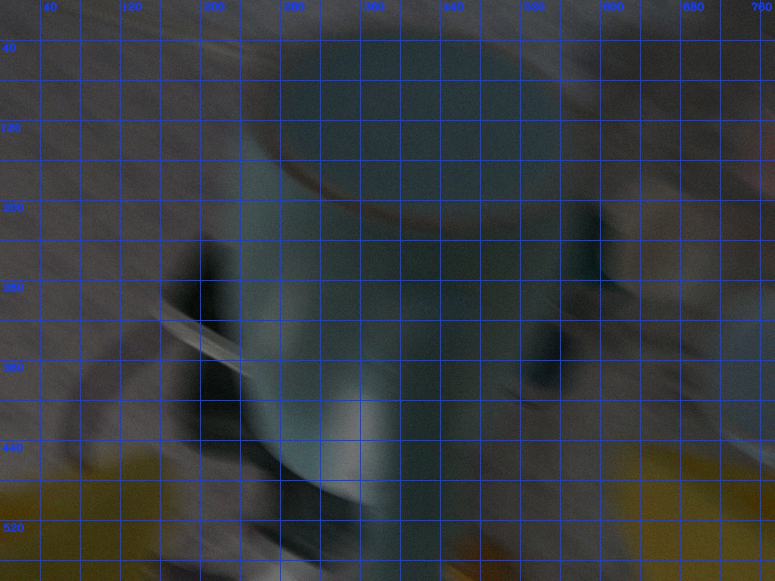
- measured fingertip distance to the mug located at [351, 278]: 4.4 centimetres.
